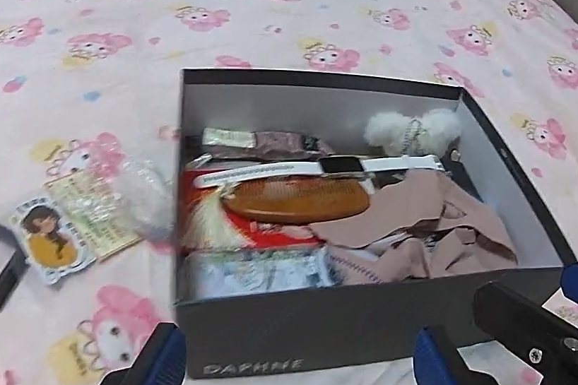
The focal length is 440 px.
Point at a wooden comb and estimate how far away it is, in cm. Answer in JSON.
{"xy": [299, 201], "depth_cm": 36.4}
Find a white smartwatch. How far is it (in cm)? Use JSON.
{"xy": [341, 167], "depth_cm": 39.9}
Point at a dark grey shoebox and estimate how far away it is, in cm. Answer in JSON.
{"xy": [334, 332], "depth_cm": 27.8}
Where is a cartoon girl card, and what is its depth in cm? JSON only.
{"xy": [51, 240], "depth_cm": 33.0}
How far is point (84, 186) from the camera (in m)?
0.38
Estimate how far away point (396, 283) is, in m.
0.25
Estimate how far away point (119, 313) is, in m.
0.31
